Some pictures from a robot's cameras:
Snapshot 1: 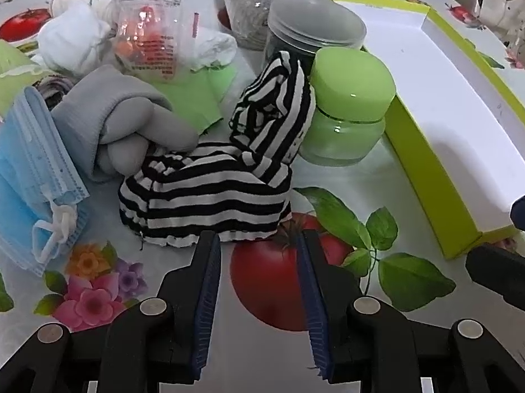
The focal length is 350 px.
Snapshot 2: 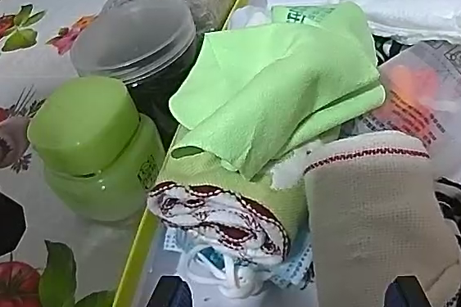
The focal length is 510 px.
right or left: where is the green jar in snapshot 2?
left
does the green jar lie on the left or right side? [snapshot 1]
right
